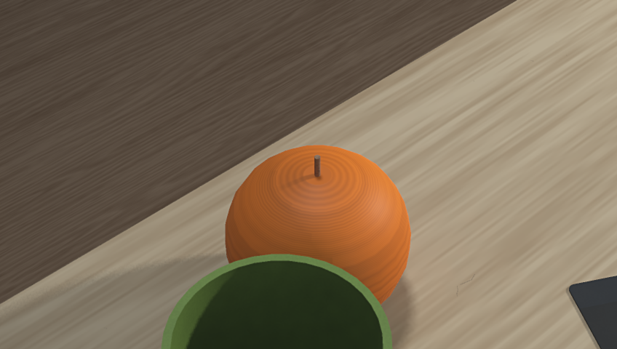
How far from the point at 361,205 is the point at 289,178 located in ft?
0.105

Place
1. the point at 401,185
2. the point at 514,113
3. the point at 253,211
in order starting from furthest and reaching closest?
1. the point at 514,113
2. the point at 401,185
3. the point at 253,211

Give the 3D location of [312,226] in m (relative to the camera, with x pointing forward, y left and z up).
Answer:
(0.399, -0.002, -0.021)

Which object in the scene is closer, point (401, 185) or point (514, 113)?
point (401, 185)

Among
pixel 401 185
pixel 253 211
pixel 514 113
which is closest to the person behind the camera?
pixel 253 211

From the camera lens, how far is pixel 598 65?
0.584 metres

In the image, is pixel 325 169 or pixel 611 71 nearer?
pixel 325 169

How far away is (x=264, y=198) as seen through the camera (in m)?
0.410

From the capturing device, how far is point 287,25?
1.928 m

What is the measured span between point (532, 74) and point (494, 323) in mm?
186

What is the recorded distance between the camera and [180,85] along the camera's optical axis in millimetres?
1798

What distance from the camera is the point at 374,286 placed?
0.411m

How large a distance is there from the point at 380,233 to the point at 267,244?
0.047 metres

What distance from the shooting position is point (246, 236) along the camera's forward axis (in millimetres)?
411

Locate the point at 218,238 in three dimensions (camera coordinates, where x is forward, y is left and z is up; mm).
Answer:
(488, 44, -32)

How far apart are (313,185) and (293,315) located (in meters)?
0.062

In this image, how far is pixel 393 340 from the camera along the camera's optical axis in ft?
1.455

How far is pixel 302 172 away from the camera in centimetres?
41.3

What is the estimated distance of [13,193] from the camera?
63.10 inches

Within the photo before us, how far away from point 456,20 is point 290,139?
4.762 ft

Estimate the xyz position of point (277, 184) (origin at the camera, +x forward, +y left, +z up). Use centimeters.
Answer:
(41.2, 1.3, -0.4)

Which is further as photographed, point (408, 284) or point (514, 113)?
point (514, 113)

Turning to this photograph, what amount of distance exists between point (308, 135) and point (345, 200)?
142 millimetres
